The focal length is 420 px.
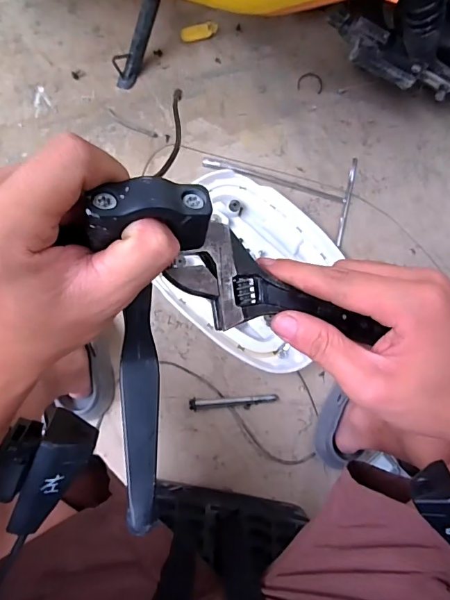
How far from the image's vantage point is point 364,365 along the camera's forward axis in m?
0.208

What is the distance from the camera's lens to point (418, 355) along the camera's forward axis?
19.8 centimetres

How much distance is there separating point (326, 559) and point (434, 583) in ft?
0.319

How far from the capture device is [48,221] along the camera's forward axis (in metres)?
0.147

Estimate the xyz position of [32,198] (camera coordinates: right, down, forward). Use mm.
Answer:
(-65, -34, 140)

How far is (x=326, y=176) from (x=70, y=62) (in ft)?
1.733

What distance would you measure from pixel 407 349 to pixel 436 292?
30 millimetres

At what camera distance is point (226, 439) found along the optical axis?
2.291ft

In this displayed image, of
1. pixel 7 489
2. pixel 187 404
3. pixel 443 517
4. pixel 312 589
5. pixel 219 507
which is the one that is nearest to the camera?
pixel 7 489

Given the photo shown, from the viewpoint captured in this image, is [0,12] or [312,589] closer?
[312,589]

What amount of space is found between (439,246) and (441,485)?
0.620 meters

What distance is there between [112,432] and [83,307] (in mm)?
573

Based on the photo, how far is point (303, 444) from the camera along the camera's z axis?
707 millimetres

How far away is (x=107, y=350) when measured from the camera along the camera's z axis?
700 mm

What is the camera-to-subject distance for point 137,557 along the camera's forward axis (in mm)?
390

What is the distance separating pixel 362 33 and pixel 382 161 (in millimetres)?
246

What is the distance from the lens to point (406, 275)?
0.218m

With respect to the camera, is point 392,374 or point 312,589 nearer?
point 392,374

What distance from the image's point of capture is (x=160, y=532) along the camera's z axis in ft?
1.459

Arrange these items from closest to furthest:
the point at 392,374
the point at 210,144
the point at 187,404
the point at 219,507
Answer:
the point at 392,374 → the point at 219,507 → the point at 187,404 → the point at 210,144

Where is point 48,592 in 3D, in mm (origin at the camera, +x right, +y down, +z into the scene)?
(-128, 212, 302)

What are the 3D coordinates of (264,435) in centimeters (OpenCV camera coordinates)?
(6.7, 23.0, 70.7)

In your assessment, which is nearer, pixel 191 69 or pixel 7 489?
pixel 7 489
